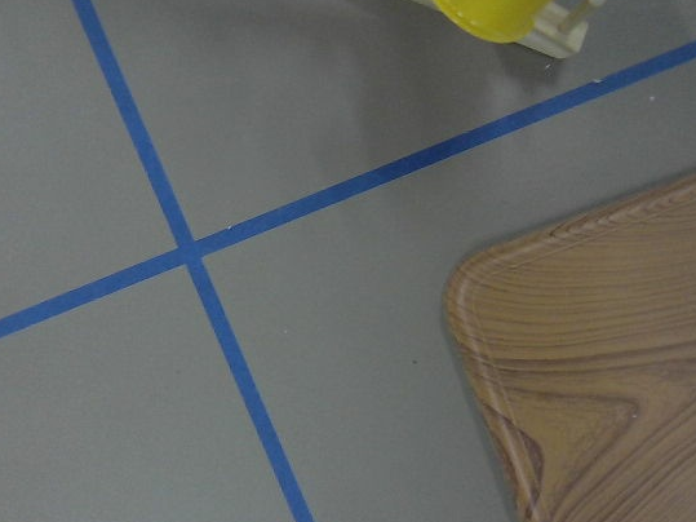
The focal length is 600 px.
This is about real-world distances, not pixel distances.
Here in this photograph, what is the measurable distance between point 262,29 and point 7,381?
250 millimetres

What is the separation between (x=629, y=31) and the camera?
0.370m

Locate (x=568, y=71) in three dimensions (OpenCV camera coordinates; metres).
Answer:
(0.133, -0.114, 0.366)

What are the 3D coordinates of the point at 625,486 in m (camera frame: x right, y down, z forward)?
(0.162, 0.132, 0.350)

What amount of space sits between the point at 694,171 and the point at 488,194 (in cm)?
12.9

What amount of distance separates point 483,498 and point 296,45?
0.952 ft

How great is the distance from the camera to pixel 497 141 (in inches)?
14.25

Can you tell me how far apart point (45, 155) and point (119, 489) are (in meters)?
0.196

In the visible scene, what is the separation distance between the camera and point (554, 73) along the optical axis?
1.199 ft

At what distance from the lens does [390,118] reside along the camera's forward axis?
35.7 cm

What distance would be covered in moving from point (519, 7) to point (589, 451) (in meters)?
0.246

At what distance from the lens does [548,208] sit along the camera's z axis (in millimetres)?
363

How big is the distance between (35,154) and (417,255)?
22.7 centimetres

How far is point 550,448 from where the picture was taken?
34.6cm

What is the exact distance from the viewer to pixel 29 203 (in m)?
0.339

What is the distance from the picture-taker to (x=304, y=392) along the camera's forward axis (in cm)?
35.0

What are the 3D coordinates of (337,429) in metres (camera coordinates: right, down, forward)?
(-0.006, 0.100, 0.352)

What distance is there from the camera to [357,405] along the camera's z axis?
35.3cm
